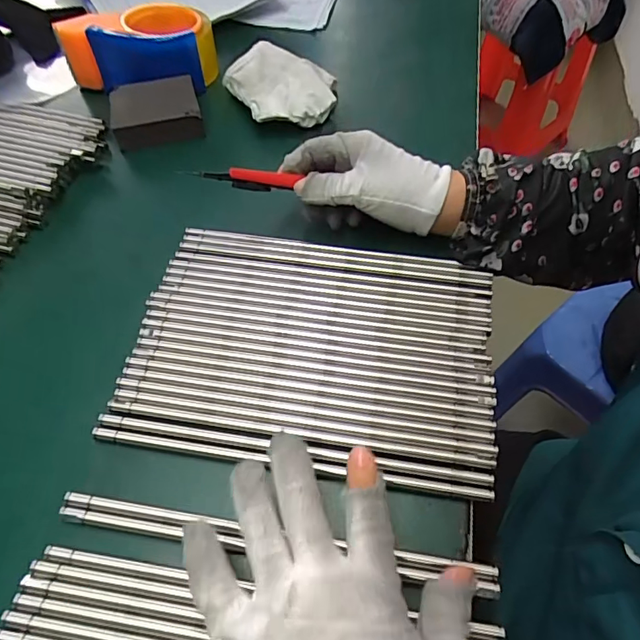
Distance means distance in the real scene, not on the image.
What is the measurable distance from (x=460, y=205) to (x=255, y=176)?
151mm

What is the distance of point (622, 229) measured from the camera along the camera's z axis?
33.8 centimetres

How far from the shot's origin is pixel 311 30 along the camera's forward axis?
0.56 metres

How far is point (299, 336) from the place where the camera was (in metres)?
0.33

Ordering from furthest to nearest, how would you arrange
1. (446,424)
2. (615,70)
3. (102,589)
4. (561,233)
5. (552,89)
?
(615,70)
(552,89)
(561,233)
(446,424)
(102,589)

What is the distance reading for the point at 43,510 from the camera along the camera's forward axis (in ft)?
0.89

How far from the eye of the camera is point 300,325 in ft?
1.11

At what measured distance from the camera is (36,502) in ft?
0.90

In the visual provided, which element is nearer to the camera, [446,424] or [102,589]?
[102,589]

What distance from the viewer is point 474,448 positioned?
0.932ft

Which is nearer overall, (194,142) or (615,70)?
(194,142)

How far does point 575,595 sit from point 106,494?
25.9 centimetres

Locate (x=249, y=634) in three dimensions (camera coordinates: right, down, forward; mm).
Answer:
(-29, 130, 192)

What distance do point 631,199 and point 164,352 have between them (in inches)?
13.55

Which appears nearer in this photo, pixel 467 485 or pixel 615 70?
pixel 467 485

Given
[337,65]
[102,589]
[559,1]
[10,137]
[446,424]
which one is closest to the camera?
[102,589]

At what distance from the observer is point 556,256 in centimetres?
36.7

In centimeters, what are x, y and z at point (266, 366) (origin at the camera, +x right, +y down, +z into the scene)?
(-3.6, 3.2, 31.9)

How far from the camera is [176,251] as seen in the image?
14.78 inches

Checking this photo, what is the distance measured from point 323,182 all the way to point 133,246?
0.553ft

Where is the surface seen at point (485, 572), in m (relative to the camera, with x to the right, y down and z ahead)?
(0.089, 0.135, 0.247)

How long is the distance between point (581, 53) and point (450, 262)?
49.91 inches

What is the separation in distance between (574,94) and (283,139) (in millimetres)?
1282
